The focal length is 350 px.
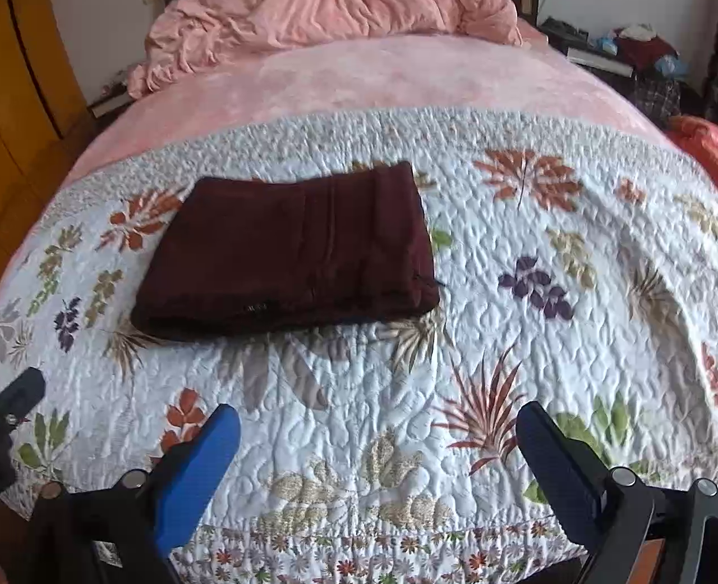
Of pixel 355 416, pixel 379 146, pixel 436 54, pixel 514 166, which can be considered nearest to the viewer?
pixel 355 416

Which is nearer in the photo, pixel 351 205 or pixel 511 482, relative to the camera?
pixel 511 482

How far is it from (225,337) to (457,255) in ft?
0.824

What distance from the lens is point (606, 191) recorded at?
40.1 centimetres

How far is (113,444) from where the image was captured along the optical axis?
26.4 centimetres

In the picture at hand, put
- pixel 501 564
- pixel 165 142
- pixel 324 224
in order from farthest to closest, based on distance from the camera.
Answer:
pixel 165 142
pixel 324 224
pixel 501 564

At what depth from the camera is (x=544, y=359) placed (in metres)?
0.276

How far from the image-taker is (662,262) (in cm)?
31.5

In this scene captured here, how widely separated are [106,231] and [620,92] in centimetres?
226.7

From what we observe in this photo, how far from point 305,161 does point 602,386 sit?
474 millimetres

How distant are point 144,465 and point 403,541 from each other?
245 millimetres

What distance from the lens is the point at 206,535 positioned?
210 mm

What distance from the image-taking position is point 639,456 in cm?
20.3

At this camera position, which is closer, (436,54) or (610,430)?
(610,430)

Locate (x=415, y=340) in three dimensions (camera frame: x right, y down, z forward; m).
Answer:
(0.051, 0.044, 0.306)

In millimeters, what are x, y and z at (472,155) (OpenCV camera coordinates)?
(164, -203, 462)

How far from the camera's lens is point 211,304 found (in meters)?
0.266

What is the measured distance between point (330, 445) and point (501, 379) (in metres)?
0.156

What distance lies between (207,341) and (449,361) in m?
0.237

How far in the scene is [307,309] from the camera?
26.2cm

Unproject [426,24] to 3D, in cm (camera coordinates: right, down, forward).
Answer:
(23.2, -99.9, 97.8)

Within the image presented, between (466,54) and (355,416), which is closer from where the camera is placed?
(355,416)

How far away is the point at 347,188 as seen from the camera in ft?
1.139
